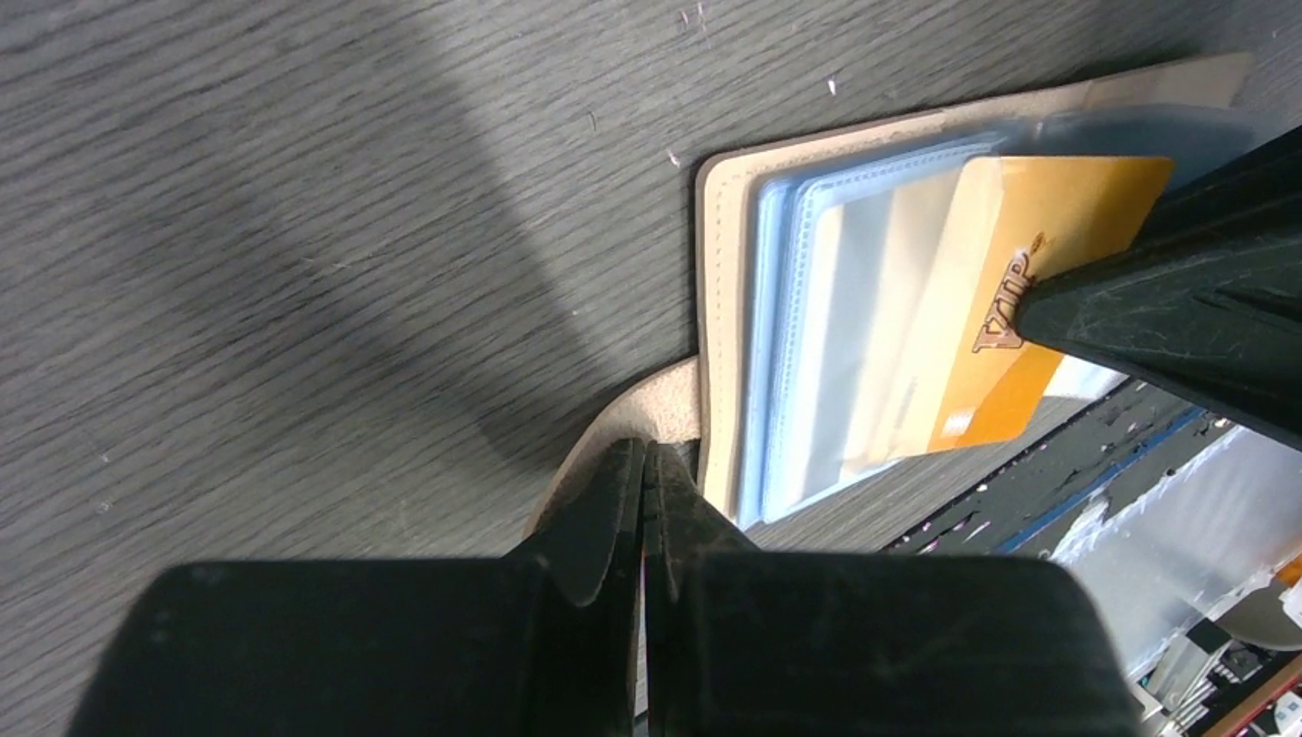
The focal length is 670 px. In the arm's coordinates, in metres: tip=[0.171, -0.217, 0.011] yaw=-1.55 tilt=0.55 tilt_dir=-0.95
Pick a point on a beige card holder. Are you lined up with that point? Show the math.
Beige card holder: pixel (685, 406)
Where the gripper would land: (632, 446)
Offset right in the picture ≈ 0.012 m
Offset up in the picture ≈ 0.010 m
Picture right, in the arm's axes = (cos(yaw), sin(yaw)) = (cos(-1.55), sin(-1.55)) = (0.021, -1.000)
Picture up, in the arm's axes = (-sin(yaw), cos(yaw)) = (1.000, 0.021)
Move = offset right × picture right + offset up × picture up = 0.012 × (0.021, -1.000) + 0.010 × (1.000, 0.021) = (0.010, -0.012) m
New position = tip + move = (0.171, -0.217) + (0.010, -0.012) = (0.181, -0.229) m
Distance to move = √(0.010² + (-0.012)²) = 0.016 m
Lined up (within 0.02 m)? 0.016 < 0.02, so yes
